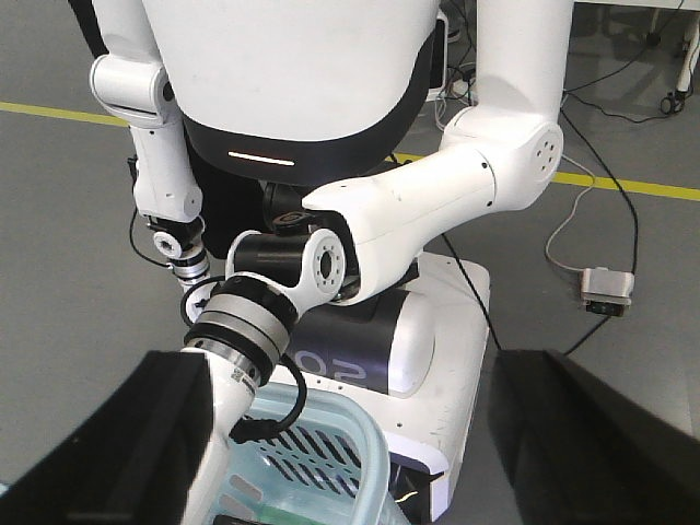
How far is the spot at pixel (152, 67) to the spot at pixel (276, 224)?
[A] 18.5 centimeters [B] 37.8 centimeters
[B] 37.8 centimeters
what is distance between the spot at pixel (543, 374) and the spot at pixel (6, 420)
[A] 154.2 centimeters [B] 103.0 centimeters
[A] 154.2 centimeters
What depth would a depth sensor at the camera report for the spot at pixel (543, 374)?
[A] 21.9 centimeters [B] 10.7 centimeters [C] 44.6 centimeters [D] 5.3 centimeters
[B] 10.7 centimeters
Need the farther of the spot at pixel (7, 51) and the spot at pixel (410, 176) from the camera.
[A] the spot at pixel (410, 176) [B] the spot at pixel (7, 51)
[B] the spot at pixel (7, 51)
